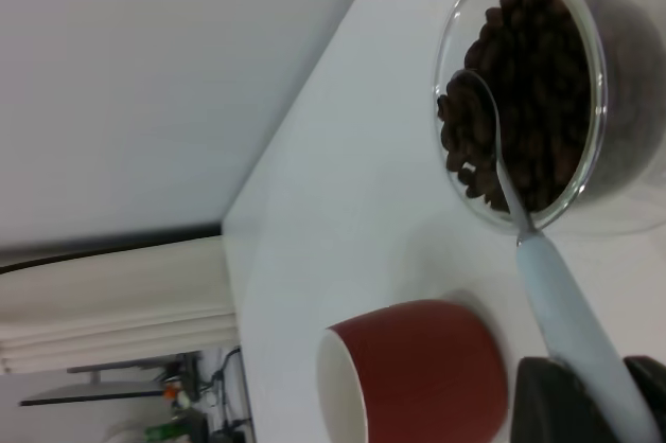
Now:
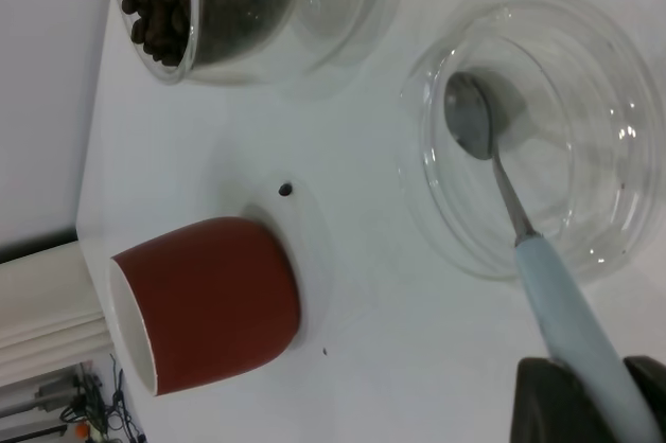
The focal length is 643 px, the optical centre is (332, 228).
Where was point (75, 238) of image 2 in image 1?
[219, 233]
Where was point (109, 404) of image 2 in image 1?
[207, 380]
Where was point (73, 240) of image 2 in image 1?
[216, 234]
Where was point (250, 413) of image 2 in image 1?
out of view
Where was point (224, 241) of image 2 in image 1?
[445, 328]
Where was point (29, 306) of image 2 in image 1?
[168, 292]
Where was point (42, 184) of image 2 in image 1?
[205, 185]
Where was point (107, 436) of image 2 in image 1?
[197, 406]
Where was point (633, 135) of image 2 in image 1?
out of view
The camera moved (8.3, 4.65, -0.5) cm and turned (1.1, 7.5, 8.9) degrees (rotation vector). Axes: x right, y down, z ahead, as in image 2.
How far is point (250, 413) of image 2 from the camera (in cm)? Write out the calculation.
In image 1: out of view, so can't triangulate
Depth by eye ≈ 49.6 cm
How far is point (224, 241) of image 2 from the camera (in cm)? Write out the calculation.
In image 1: (445, 328)
Lens distortion: small
Without the rotation = (445, 328) rotated by (-1.1, -7.5, -8.9) degrees = (375, 327)
Shift in x = 375 − 224 = 151 px
Pixels from centre = 375 − 332 = 43 px
Depth = (focal length × move right − pixels from centre × move ahead) / shift = (643 × 8.3 − 43 × (-0.5)) / 151 = (5336.9 − (-21.5)) / 151 = 5358.4 / 151 = 35.5 cm
